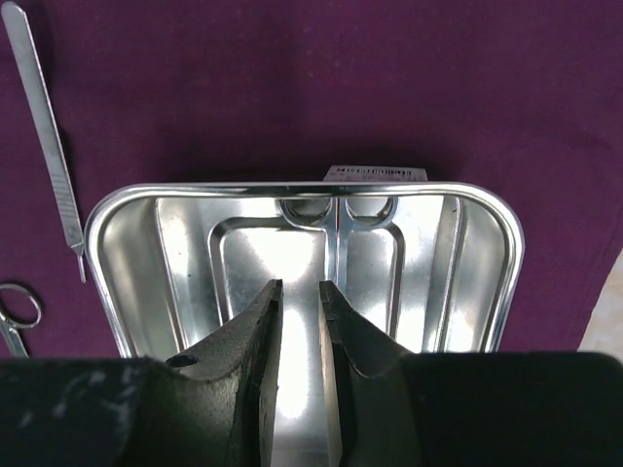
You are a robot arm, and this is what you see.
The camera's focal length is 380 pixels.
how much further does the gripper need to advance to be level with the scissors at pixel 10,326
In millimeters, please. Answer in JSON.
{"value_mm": 19}
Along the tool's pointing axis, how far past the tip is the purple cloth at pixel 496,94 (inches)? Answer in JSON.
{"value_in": 2.4}
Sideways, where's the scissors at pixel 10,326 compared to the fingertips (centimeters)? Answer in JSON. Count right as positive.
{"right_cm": -16.7}
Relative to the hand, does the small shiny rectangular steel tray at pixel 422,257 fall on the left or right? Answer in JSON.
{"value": "right"}
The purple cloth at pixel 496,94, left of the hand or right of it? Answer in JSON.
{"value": "right"}
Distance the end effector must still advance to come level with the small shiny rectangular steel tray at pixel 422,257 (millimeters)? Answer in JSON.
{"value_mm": 31}
